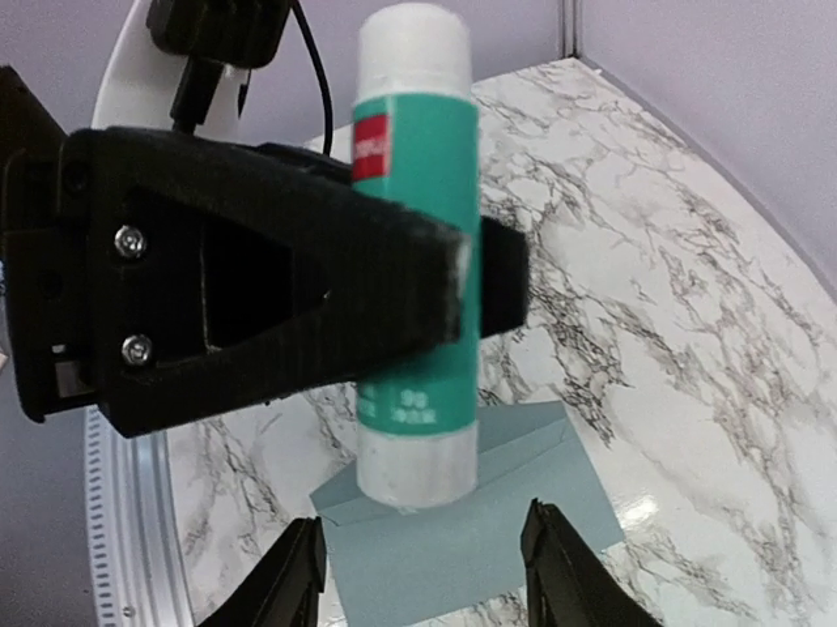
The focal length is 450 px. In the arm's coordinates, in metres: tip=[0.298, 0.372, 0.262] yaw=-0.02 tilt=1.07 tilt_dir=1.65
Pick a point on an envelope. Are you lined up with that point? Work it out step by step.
Envelope: at (408, 568)
Where the gripper would land if it went straight down: (412, 539)
Offset right in the picture ≈ -0.046 m
Offset up in the picture ≈ 0.001 m
Picture right, in the arm's axes = (cos(yaw), sin(yaw)) = (cos(-0.02), sin(-0.02)) = (1.000, -0.020)
Picture up, in the arm's axes = (-sin(yaw), cos(yaw)) = (0.020, 1.000)
Move = offset right × picture right + offset up × picture up = -0.046 × (1.000, -0.020) + 0.001 × (0.020, 1.000) = (-0.046, 0.002) m
Goal = tip + move = (0.298, 0.372) + (-0.046, 0.002) = (0.252, 0.374) m
Distance to move = √((-0.046)² + 0.002²) = 0.046 m
Lined up (within 0.02 m)? 0.046 ≥ 0.02, so no
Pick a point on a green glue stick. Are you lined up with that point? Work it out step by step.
Green glue stick: at (416, 118)
Where the gripper would land if it went straight down: (412, 539)
Offset right in the picture ≈ 0.014 m
Offset up in the picture ≈ 0.043 m
Picture right, in the arm's axes = (cos(yaw), sin(yaw)) = (cos(-0.02), sin(-0.02)) = (1.000, -0.020)
Picture up, in the arm's axes = (-sin(yaw), cos(yaw)) = (0.020, 1.000)
Move = offset right × picture right + offset up × picture up = 0.014 × (1.000, -0.020) + 0.043 × (0.020, 1.000) = (0.015, 0.043) m
Goal = tip + move = (0.298, 0.372) + (0.015, 0.043) = (0.313, 0.415) m
Distance to move = √(0.015² + 0.043²) = 0.046 m
Lined up (within 0.02 m)? 0.046 ≥ 0.02, so no
